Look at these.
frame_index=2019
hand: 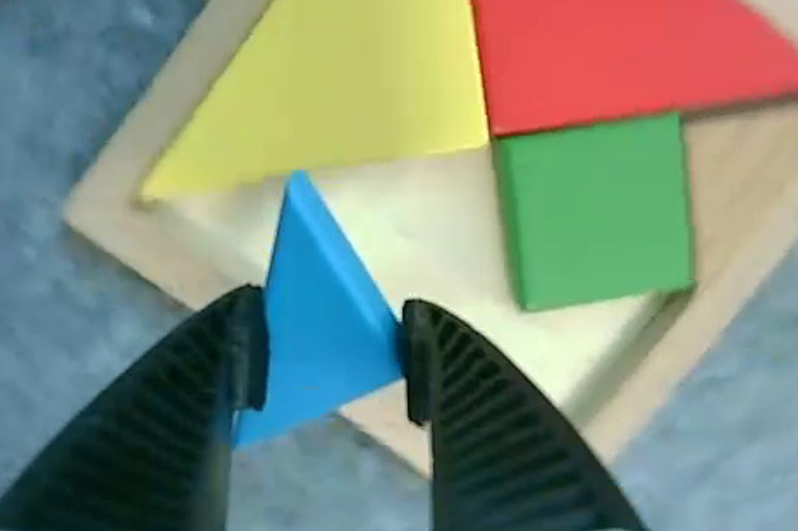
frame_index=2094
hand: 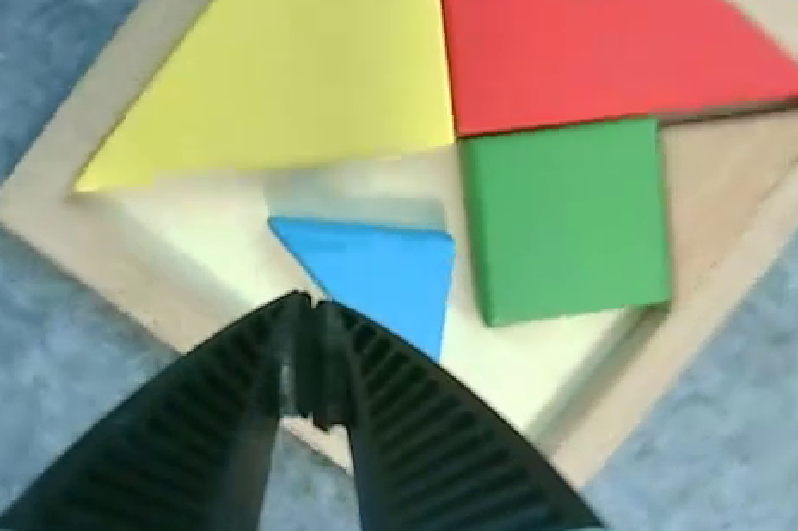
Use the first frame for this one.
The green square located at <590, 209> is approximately 0.04 metres in width.
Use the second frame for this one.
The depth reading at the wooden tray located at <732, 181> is 0.14 metres.
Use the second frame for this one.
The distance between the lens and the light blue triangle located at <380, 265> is 0.14 metres.
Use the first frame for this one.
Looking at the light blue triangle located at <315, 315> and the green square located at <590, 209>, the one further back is the green square.
